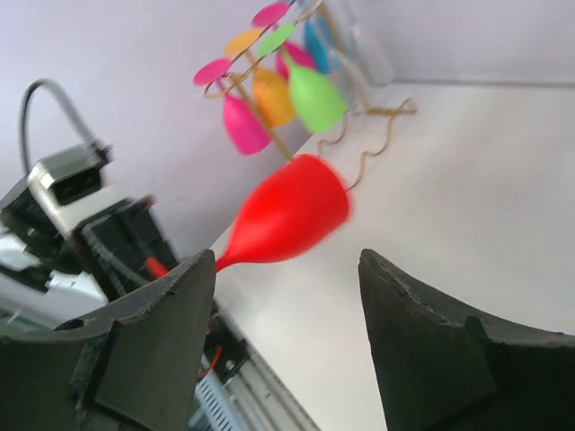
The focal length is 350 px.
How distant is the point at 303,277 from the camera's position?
675mm

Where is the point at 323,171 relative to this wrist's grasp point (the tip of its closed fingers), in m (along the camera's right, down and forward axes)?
(0.032, -0.055, 0.163)

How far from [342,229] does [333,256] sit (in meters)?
0.063

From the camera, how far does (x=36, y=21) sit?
0.635 metres

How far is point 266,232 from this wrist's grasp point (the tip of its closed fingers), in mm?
145

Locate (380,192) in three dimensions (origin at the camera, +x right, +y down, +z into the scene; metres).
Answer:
(0.180, -0.046, 0.703)

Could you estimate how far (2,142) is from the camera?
664mm

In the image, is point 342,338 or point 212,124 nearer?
point 342,338

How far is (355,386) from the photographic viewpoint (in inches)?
19.57

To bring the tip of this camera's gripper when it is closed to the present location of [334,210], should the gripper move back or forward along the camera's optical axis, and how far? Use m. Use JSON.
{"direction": "forward", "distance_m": 0.164}

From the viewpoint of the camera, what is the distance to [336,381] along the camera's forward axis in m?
0.516

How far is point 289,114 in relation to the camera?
712mm

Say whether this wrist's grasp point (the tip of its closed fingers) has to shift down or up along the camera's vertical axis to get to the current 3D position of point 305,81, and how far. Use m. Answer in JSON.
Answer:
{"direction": "up", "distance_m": 0.239}

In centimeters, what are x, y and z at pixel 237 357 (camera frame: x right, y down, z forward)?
(-9.6, 25.8, 63.2)

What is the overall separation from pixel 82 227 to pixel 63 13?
58.6 centimetres

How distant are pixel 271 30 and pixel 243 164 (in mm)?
359

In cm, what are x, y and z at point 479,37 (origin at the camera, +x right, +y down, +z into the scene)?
(37.4, -35.3, 68.7)

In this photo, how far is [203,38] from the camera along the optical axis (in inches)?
31.29

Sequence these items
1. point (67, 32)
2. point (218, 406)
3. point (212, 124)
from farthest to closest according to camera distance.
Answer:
point (212, 124) → point (67, 32) → point (218, 406)

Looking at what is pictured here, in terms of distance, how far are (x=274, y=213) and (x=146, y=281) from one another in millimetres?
122

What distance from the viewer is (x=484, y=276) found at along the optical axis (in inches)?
19.50

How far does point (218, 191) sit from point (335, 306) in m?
0.491

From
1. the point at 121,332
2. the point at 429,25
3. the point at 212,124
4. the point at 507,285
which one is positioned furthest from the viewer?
the point at 212,124

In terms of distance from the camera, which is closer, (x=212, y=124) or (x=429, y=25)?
(x=429, y=25)

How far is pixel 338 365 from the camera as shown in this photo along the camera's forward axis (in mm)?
530

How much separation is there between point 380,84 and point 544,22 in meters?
0.282

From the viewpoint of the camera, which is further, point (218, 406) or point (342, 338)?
point (218, 406)
